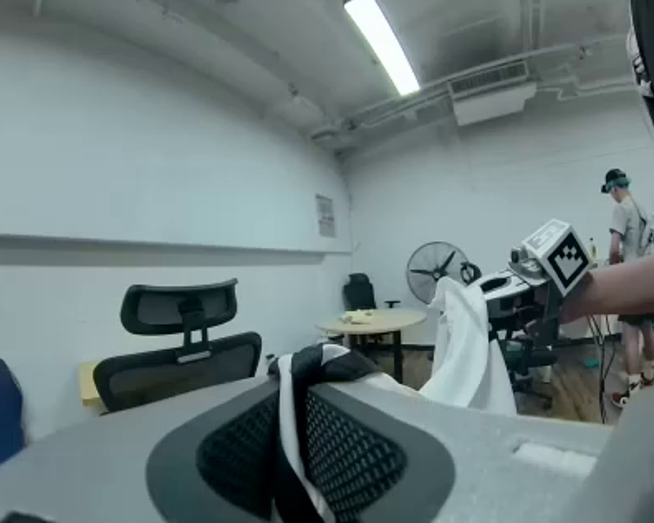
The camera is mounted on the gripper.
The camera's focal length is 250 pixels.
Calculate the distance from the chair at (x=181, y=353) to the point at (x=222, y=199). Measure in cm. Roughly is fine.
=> 166
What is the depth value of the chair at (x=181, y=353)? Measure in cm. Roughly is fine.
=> 58
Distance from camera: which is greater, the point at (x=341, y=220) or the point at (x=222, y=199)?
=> point at (x=341, y=220)
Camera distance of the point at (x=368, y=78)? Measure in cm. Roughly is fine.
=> 249
